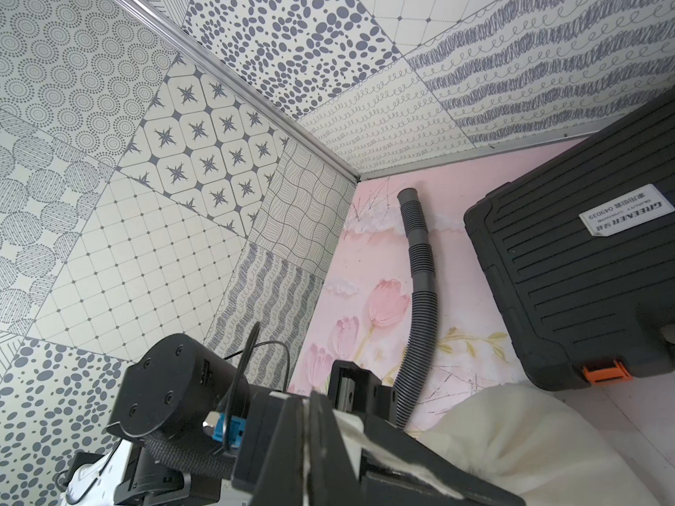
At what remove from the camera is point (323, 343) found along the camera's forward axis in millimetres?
794

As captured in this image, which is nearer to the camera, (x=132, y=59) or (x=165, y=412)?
(x=165, y=412)

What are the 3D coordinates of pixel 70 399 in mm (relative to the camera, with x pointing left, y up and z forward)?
(562, -289, 565)

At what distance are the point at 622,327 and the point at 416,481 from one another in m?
0.325

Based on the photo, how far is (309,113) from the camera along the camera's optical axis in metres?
0.778

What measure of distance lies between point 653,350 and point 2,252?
0.960 meters

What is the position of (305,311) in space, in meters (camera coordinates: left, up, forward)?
(0.104, -0.171, 0.930)

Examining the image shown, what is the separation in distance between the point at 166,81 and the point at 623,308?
88.4 cm

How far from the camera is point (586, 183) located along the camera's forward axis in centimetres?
43.3

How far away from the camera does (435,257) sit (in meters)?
0.651

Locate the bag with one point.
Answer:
(523, 443)

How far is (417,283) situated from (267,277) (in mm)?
427

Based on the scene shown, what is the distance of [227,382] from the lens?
187mm

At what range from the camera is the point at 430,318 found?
0.569 m

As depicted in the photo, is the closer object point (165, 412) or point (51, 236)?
point (165, 412)

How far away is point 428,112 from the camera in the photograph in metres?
0.644

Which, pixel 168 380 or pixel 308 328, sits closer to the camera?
pixel 168 380

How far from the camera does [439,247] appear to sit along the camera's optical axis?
65.3 cm
